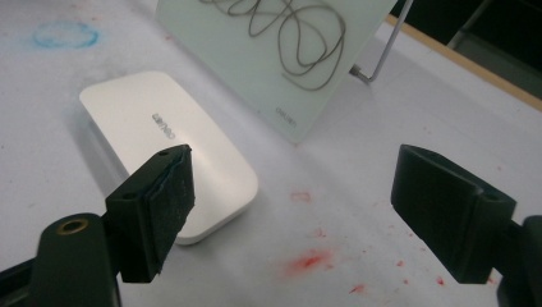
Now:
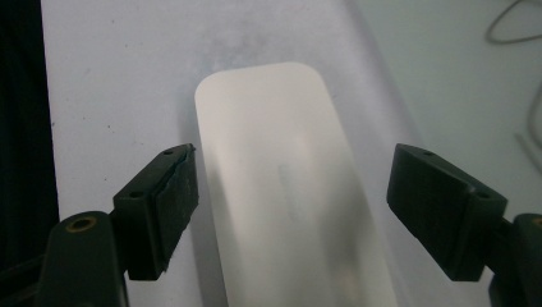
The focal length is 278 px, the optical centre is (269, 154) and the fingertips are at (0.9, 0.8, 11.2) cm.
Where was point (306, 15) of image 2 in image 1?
[150, 55]
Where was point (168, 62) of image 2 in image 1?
[47, 97]
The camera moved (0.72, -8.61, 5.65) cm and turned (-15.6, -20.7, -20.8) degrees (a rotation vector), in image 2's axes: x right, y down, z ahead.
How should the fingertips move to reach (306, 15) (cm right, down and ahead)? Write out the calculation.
Match in image 1: (150, 55)
Lens distortion: small
Corrected for the turn = (150, 55) rotated by (15.6, 20.7, 20.8) degrees = (306, -54)
Disparity in y = -54 - 15 = -69 px
Pixels from centre = -54 - 154 = -208 px
Depth = (focal length * move down - pixels from centre * move ahead) / disparity = (278 * (-8.61) - (-208) * 5.65) / (-69) = (-2393.58 - (-1175.2)) / (-69) = -1218.38 / (-69) = 17.7 cm
Right of the camera = (x - centre x) * depth / focal length = (306 - 269) * 17.7 / 278 = 2.4 cm
Down from the camera = (y - centre y) * depth / focal length = (15 - 154) * 17.7 / 278 = -8.8 cm
Offset = (right, down, depth) - fingertips = (2.4, -8.8, 17.7) - (0.9, 0.8, 11.2) = (1.5, -9.6, 6.5) cm
Would the fingertips close on that exact spot? no
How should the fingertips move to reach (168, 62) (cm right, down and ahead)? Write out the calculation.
Match in image 1: (47, 97)
Lens distortion: small
Corrected for the turn = (47, 97) rotated by (15.6, 20.7, 20.8) degrees = (205, -25)
Disparity in y = -25 - 62 = -87 px
Pixels from centre = -25 - 154 = -179 px
Depth = (focal length * move down - pixels from centre * move ahead) / disparity = (278 * (-8.61) - (-179) * 5.65) / (-87) = (-2393.58 - (-1011.35)) / (-87) = -1382.23 / (-87) = 15.9 cm
Right of the camera = (x - centre x) * depth / focal length = (168 - 269) * 15.9 / 278 = -5.8 cm
Down from the camera = (y - centre y) * depth / focal length = (62 - 154) * 15.9 / 278 = -5.3 cm
Offset = (right, down, depth) - fingertips = (-5.8, -5.3, 15.9) - (0.9, 0.8, 11.2) = (-6.7, -6.1, 4.7) cm
Would the fingertips close on that exact spot? no
